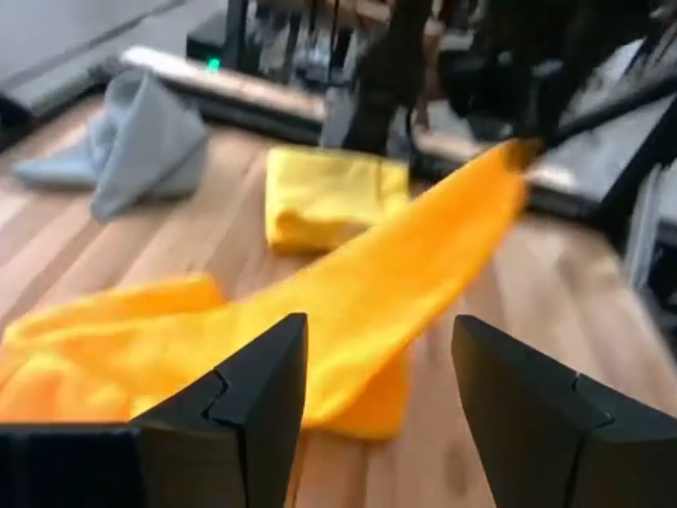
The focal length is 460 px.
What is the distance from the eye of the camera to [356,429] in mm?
315

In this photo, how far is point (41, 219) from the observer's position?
0.41 m

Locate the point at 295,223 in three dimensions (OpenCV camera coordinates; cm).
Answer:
(-4.1, -2.9, 44.3)

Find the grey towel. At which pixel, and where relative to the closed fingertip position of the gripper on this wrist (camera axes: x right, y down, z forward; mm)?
(134, 134), offset (-211, -136, 339)

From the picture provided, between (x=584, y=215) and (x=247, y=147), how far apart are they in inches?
18.77

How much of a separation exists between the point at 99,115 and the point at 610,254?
2.254 ft

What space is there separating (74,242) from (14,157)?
5.86 inches

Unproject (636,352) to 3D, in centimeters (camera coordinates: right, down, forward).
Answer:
(31.2, 10.2, 46.6)

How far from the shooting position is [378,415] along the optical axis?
0.32 metres

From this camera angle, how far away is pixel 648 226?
0.58 metres

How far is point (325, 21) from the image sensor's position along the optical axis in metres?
1.50

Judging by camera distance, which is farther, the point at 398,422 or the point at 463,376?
the point at 398,422

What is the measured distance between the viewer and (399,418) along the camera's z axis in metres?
0.33

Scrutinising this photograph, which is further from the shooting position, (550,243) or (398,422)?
(550,243)

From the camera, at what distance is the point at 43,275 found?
0.37 metres

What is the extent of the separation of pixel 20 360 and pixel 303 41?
106.32 inches

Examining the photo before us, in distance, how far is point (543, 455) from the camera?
0.07 meters
